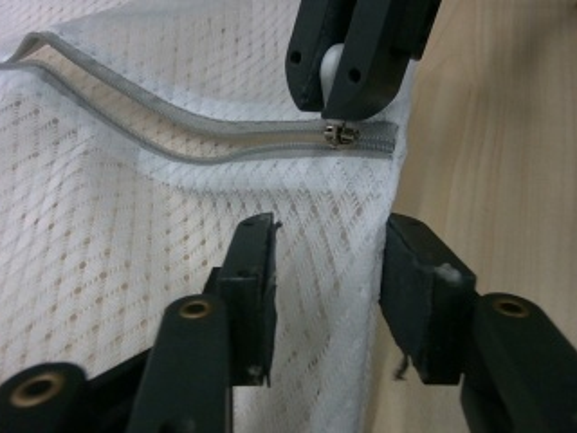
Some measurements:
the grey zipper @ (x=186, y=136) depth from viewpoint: 0.151 m.
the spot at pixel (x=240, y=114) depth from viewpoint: 0.153 m.
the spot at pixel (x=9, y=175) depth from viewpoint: 0.128 m.
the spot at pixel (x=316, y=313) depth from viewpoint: 0.096 m.
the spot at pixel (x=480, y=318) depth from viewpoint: 0.063 m.
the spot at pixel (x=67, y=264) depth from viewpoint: 0.109 m.
